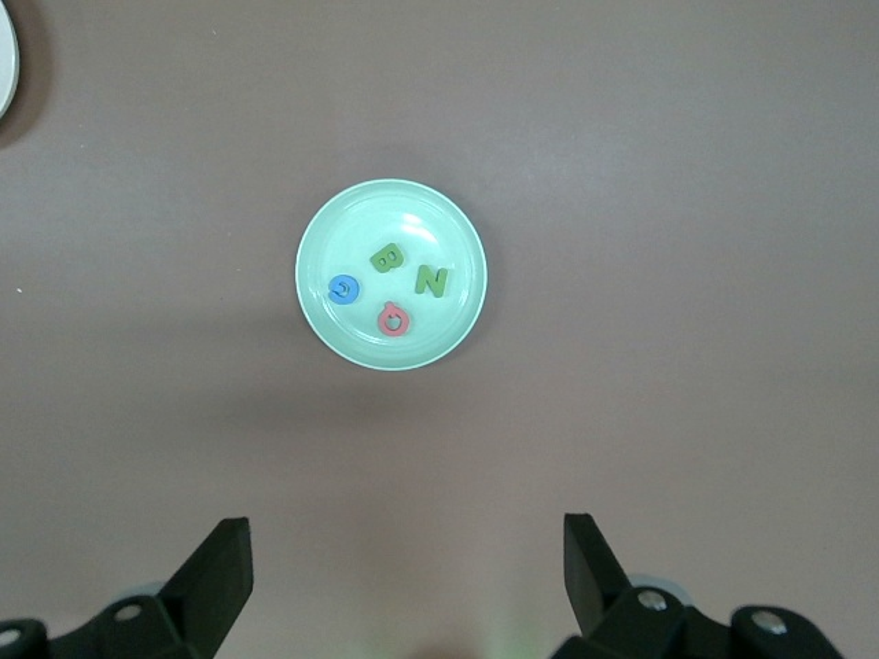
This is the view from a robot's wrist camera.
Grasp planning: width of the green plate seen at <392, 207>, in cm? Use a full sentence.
Width-wise, the green plate seen at <392, 207> comes in at 19.7 centimeters.
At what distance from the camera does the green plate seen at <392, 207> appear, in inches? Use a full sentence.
The camera is separated from the green plate seen at <392, 207> by 22.0 inches.
